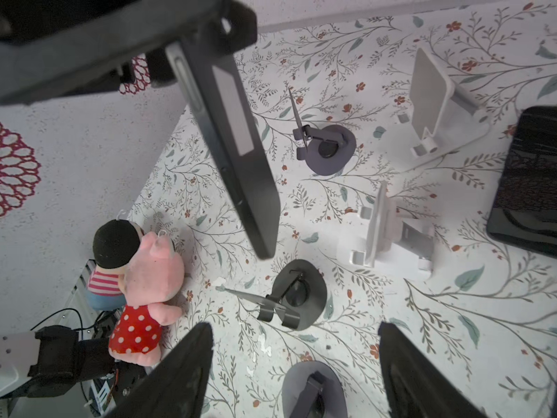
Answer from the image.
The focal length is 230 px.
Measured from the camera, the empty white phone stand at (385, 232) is 194 mm away.
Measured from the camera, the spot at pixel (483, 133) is 252 mm away.
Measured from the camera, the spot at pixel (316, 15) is 511 mm away.
